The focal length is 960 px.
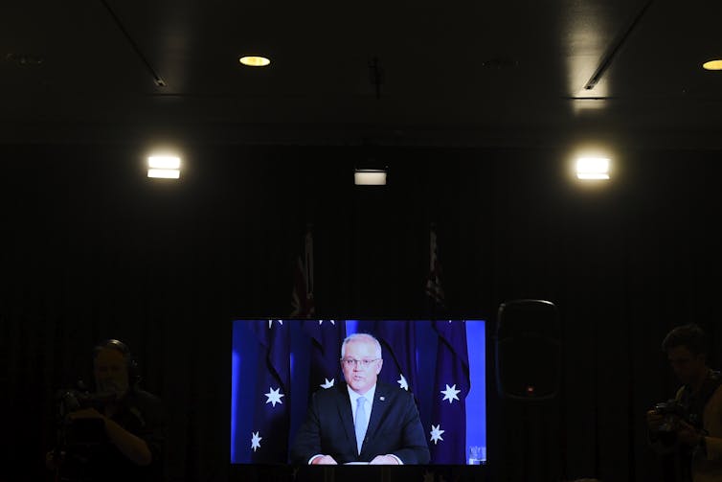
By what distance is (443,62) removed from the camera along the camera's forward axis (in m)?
4.85

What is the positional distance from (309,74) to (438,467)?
2379 mm

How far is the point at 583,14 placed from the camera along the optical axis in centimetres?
411

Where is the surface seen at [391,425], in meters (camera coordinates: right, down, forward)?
(0.17, 1.05, 5.46)

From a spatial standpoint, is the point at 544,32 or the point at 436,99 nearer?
the point at 544,32

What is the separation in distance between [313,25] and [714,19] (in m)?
1.75

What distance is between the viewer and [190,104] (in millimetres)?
5801

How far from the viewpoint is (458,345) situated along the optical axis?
5.58 meters

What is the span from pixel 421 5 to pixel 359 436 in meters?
2.53

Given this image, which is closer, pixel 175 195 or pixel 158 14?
pixel 158 14

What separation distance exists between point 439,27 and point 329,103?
153cm

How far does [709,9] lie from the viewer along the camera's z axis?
4.02 m

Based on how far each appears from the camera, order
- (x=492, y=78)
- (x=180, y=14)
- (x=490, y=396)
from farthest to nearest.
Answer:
(x=490, y=396), (x=492, y=78), (x=180, y=14)

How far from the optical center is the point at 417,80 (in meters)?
5.19

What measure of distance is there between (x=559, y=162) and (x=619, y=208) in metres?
0.50

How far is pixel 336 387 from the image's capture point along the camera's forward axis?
552 centimetres

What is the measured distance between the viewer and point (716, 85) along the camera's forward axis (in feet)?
17.2

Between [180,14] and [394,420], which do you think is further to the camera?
[394,420]

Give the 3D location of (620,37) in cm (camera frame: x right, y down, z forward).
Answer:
(119, -93, 442)

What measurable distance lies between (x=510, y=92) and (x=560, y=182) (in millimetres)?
1214

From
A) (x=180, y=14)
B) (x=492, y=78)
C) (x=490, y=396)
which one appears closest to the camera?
(x=180, y=14)

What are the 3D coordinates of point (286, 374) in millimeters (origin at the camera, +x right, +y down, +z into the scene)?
(-431, 773, 5590)

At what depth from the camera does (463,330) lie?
5.59 metres
